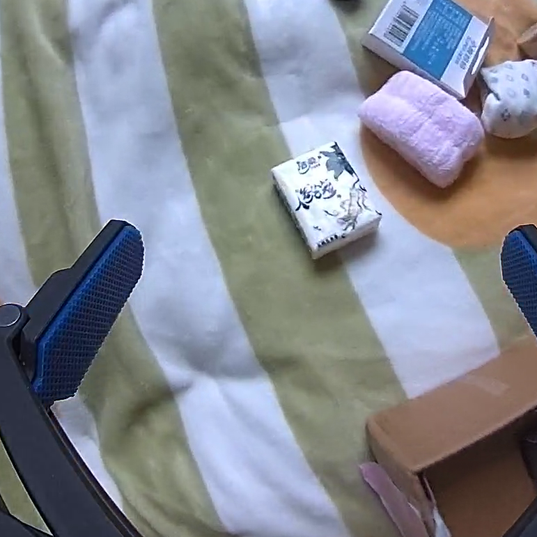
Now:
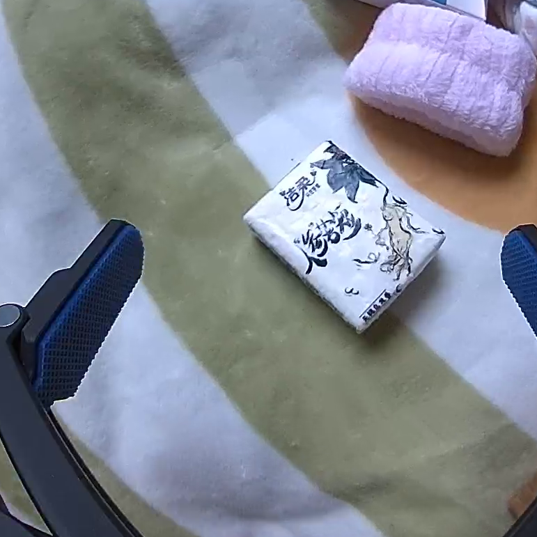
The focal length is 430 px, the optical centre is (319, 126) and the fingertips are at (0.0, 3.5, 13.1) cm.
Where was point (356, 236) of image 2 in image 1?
[330, 199]
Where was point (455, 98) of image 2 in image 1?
[416, 140]
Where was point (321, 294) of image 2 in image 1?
[299, 225]
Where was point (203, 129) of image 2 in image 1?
[262, 112]
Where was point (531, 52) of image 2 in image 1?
[481, 127]
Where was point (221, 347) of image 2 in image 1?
[230, 241]
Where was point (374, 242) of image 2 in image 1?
[339, 205]
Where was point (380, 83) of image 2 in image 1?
[376, 117]
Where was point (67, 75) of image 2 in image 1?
[187, 52]
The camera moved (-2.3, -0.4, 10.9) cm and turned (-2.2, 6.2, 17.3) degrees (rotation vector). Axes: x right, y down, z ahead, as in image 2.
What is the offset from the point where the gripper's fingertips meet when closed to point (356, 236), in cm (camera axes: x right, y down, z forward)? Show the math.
Match in image 1: (330, 199)
Lens distortion: small
Corrected for the turn = (330, 199) rotated by (2.2, -6.2, -17.3) degrees = (303, 183)
Disparity in x = 303 - 356 = -53 px
Pixels from centre = 303 - 319 = -16 px
Depth = (focal length * move right - pixels from centre * move ahead) / disparity = (430 * (-2.3) - (-16) * 10.9) / (-53) = (-989 - (-174.4)) / (-53) = -814.6 / (-53) = 15.4 cm
Right of the camera ~ 1.4 cm
Down from the camera ~ 4.1 cm
Offset = (right, down, depth) - fingertips = (1.4, 4.1, 15.4) - (0.0, 3.5, 13.1) = (1.4, 0.6, 2.3) cm
Between the fingers? no
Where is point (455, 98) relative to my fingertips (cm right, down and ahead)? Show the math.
Match in image 1: (416, 140)
Lens distortion: small
Corrected for the turn = (416, 140) rotated by (2.2, -6.2, -17.3) degrees = (366, 102)
Disparity in x = 366 - 455 = -89 px
Pixels from centre = 366 - 319 = 47 px
Depth = (focal length * move right - pixels from centre * move ahead) / disparity = (430 * (-2.3) - 47 * 10.9) / (-89) = (-989 - 512.3) / (-89) = -1501.3 / (-89) = 16.9 cm
Right of the camera ~ 5.5 cm
Down from the camera ~ -1.1 cm
Offset = (right, down, depth) - fingertips = (5.5, -1.1, 16.9) - (0.0, 3.5, 13.1) = (5.5, -4.6, 3.8) cm
Between the fingers? no
